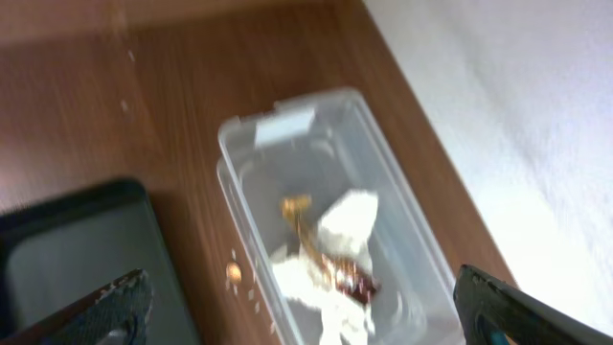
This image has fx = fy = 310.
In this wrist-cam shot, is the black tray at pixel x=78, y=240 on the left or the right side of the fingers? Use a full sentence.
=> To reach the black tray, the hand has to go left.
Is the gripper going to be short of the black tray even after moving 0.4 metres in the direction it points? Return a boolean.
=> false
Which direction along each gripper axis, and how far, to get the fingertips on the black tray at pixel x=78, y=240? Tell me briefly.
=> Move 0.265 metres left, 0.153 metres down and 0.214 metres forward.
